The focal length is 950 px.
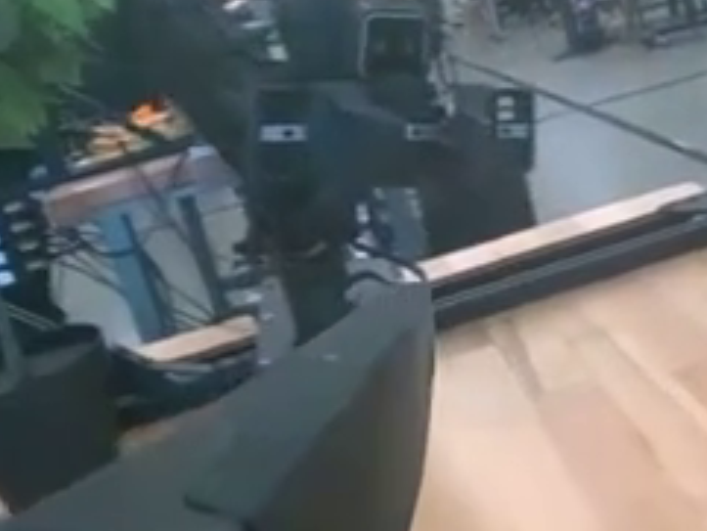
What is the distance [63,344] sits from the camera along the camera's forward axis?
2.555 feet

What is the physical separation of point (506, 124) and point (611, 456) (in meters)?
0.217

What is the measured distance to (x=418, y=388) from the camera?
0.107 metres

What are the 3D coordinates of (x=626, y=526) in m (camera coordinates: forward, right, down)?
(0.487, 0.143, 0.137)

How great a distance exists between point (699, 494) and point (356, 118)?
11.47 inches

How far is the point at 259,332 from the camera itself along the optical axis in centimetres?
84.0

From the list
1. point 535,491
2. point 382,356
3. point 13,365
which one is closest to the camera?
point 382,356

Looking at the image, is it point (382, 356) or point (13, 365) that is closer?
point (382, 356)

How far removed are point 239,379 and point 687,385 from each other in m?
0.376

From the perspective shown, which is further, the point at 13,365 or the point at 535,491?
the point at 13,365

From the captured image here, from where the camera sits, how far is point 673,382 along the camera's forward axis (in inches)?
23.99

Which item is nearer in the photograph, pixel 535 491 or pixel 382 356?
pixel 382 356

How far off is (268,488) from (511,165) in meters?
0.563

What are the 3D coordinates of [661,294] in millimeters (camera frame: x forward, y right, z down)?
(748, 252, 25)

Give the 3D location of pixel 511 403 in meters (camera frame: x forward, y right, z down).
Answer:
(0.656, 0.111, 0.095)

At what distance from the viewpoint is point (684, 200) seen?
2.910 ft

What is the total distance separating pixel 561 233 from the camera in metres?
0.961

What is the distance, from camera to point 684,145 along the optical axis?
166.46 inches

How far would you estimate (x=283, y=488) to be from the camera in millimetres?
71

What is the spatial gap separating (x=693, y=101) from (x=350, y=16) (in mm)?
4533

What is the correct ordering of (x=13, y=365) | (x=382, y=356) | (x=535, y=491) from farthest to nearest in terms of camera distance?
(x=13, y=365) → (x=535, y=491) → (x=382, y=356)

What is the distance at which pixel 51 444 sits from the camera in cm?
70.6

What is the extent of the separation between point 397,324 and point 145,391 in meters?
0.740
